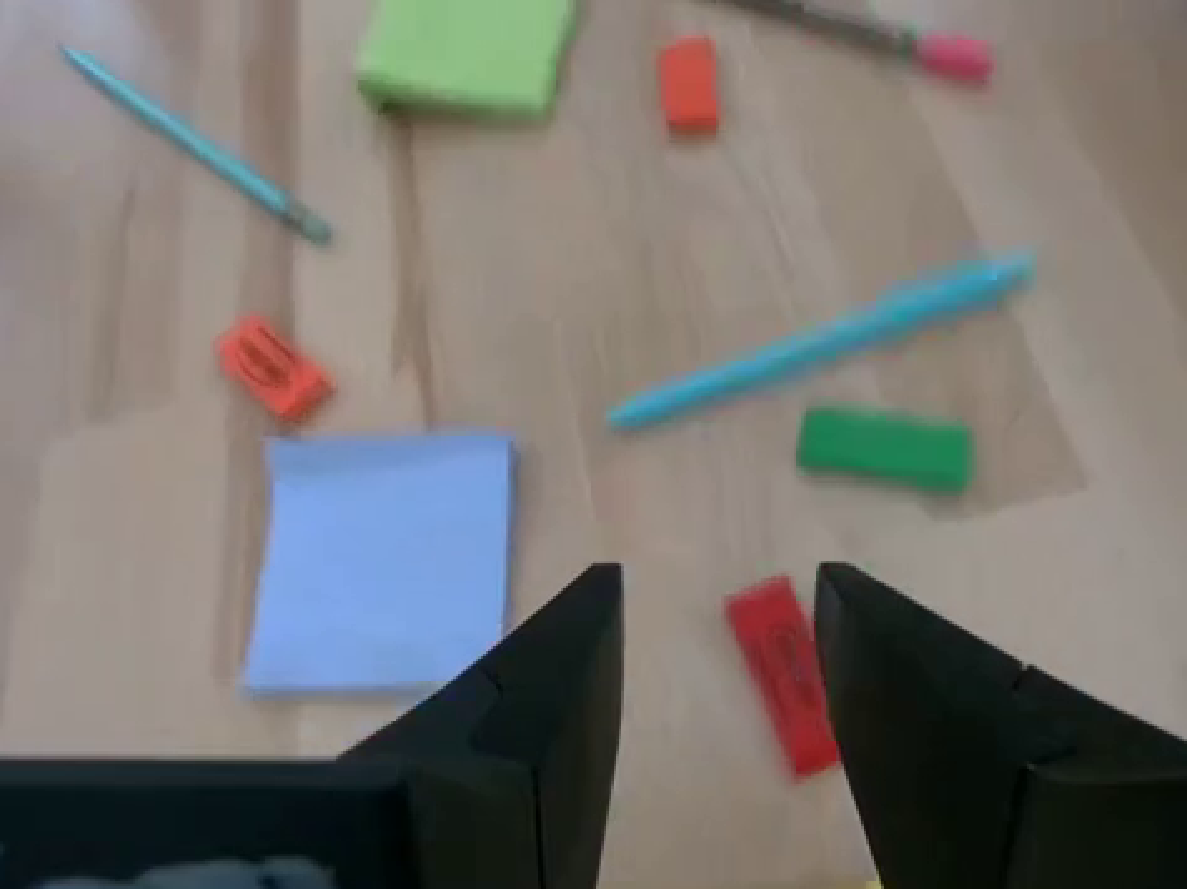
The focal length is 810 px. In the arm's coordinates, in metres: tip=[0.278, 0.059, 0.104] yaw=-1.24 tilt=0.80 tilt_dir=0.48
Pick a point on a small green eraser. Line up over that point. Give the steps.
Small green eraser: at (867, 441)
Spot straight below the gripper: (746, 707)
Gap right in the image ≈ 0.040 m
Gap up in the image ≈ 0.075 m
Image right, in the arm's axes = (cos(yaw), sin(yaw)) = (cos(-1.24), sin(-1.24)) = (0.325, -0.946)
Image up, in the arm's axes = (-sin(yaw), cos(yaw)) = (0.946, 0.325)
Move = gap right × image right + gap up × image up = 0.040 × (0.325, -0.946) + 0.075 × (0.946, 0.325) = (0.084, -0.013) m
Goal = tip + move = (0.278, 0.059) + (0.084, -0.013) = (0.362, 0.046) m
Length of the move = √(0.084² + (-0.013)²) = 0.085 m
Lined up before moving (within 0.02 m)? 0.085 ≥ 0.02, so no
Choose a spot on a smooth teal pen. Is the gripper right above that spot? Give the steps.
Smooth teal pen: at (281, 204)
Spot straight below the gripper: (746, 707)
Gap right in the image ≈ -0.165 m
Gap up in the image ≈ 0.185 m
Image right, in the arm's axes = (cos(yaw), sin(yaw)) = (cos(-1.24), sin(-1.24)) = (0.325, -0.946)
Image up, in the arm's axes = (-sin(yaw), cos(yaw)) = (0.946, 0.325)
Move = gap right × image right + gap up × image up = -0.165 × (0.325, -0.946) + 0.185 × (0.946, 0.325) = (0.121, 0.216) m
Goal = tip + move = (0.278, 0.059) + (0.121, 0.216) = (0.399, 0.275) m
Length of the move = √(0.121² + 0.216²) = 0.248 m
Lined up (within 0.02 m)? 0.248 ≥ 0.02, so no
